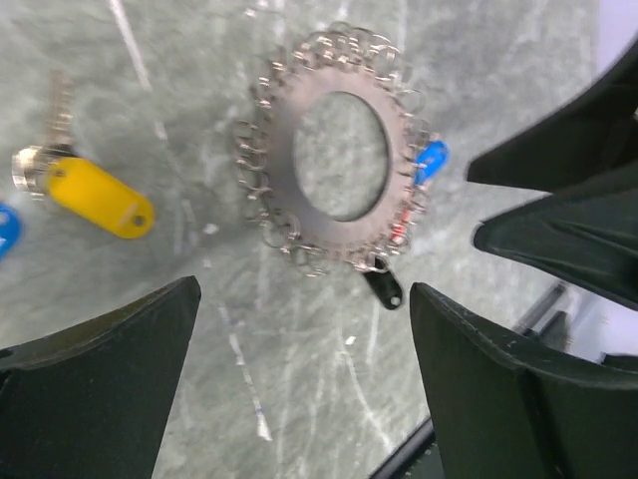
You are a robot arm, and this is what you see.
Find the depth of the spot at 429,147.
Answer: 0.321 meters
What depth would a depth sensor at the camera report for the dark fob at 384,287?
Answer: 0.307 meters
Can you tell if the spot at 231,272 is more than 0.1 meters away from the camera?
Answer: yes
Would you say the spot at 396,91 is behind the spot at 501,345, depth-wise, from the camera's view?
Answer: yes
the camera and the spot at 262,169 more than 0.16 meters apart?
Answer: yes
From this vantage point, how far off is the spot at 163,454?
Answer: 0.217 meters
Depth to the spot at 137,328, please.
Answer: 0.100 meters
